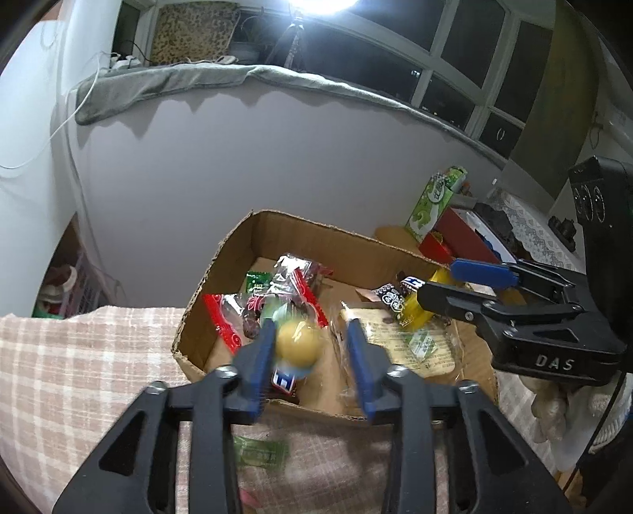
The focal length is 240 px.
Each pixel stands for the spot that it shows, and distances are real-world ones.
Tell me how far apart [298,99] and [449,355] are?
545 millimetres

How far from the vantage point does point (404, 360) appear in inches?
7.17

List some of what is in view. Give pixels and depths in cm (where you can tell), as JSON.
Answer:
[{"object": "open cardboard box", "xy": [317, 225], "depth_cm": 24.2}, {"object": "checked cloth", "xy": [79, 356]}, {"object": "small green sachet", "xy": [261, 451], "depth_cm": 13.7}, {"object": "round yellow jelly snack", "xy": [297, 344], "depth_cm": 12.0}, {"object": "green carton", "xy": [435, 202], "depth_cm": 75.7}]

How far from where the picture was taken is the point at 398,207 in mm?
812

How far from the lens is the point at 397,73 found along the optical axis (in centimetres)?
107.5

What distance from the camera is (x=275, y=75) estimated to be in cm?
39.3

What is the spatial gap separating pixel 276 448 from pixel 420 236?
0.85 meters

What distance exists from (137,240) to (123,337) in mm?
514

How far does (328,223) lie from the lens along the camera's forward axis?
0.75 metres

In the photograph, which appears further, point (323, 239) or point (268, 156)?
point (268, 156)

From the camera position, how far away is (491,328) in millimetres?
89

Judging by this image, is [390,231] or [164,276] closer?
[164,276]

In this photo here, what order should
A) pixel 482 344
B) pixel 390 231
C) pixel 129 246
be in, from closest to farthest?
pixel 482 344
pixel 129 246
pixel 390 231

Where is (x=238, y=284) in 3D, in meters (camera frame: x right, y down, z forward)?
(-0.072, 0.021, 0.230)

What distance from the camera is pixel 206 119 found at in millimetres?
419

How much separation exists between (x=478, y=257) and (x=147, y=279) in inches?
41.20

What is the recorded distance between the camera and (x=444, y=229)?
750 mm

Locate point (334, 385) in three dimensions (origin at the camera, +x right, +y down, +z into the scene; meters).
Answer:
(0.020, 0.105, 0.191)
